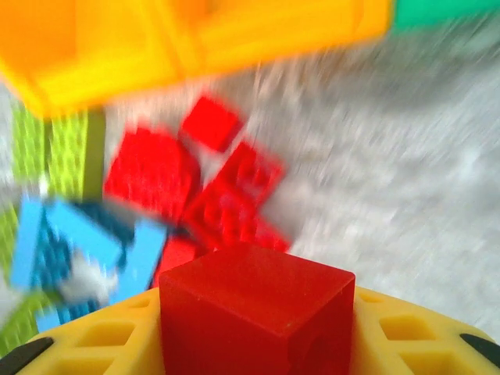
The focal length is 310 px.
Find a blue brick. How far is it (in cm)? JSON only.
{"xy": [66, 220], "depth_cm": 20.3}
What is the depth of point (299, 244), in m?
0.192
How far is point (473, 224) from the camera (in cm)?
16.8
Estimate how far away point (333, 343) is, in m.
0.067
